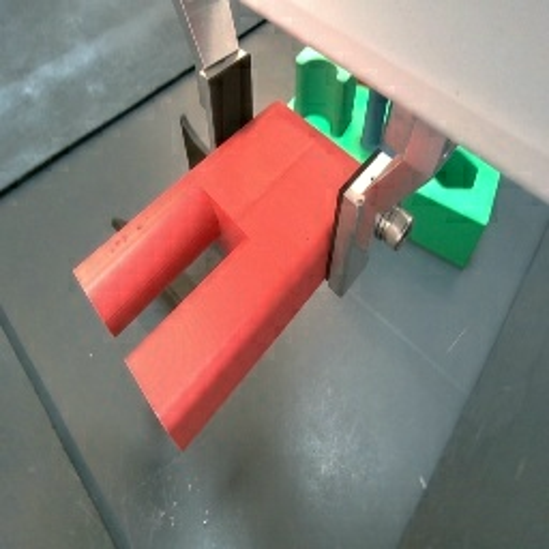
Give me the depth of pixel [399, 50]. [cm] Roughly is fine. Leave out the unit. 7
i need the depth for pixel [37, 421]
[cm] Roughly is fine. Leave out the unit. 26
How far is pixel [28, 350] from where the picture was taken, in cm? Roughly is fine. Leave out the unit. 31
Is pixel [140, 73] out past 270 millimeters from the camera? yes
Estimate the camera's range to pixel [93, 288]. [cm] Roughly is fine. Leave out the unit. 12
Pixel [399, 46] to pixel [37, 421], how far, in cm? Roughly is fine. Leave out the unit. 31
